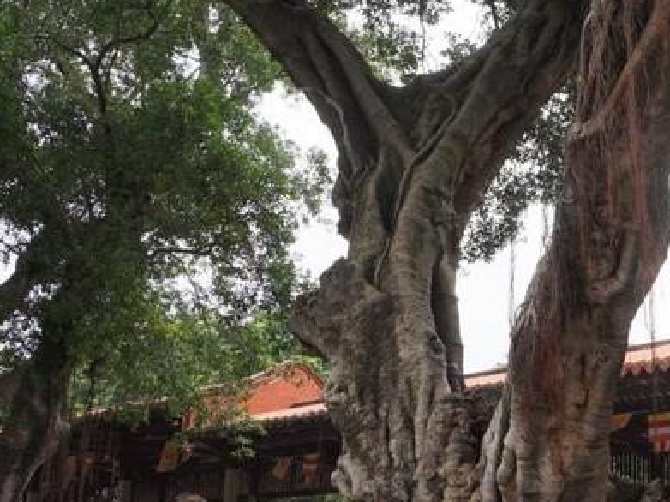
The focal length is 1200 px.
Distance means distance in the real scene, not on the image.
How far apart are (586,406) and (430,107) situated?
366cm

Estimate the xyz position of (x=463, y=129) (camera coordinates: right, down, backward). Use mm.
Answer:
(935, -886, -8711)

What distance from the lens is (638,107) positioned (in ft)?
16.7

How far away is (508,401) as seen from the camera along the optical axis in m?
6.49

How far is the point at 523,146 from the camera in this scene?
12.0 metres

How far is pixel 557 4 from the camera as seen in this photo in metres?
8.40

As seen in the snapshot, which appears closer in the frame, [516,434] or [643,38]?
[643,38]

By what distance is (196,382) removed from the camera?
14947 millimetres

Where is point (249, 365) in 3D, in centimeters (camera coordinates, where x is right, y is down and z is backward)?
(-103, 143, -1564)

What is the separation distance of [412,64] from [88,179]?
3.47 metres

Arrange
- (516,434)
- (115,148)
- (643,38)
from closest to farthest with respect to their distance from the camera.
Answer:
(643,38)
(516,434)
(115,148)

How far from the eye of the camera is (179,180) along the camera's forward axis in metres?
12.7

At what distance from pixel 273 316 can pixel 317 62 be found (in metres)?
6.58

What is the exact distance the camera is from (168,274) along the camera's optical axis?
14.5 meters

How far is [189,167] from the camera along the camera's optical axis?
12.7m

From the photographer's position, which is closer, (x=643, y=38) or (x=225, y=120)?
(x=643, y=38)

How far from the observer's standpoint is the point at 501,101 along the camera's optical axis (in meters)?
8.68

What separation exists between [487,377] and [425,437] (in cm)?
1130

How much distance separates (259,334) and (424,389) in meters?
8.60

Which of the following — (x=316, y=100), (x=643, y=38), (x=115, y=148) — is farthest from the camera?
(x=115, y=148)

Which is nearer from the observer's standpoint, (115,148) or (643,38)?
(643,38)

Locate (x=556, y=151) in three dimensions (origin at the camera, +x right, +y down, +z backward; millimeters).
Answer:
(2180, -983, -11720)

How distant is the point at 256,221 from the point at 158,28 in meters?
2.45
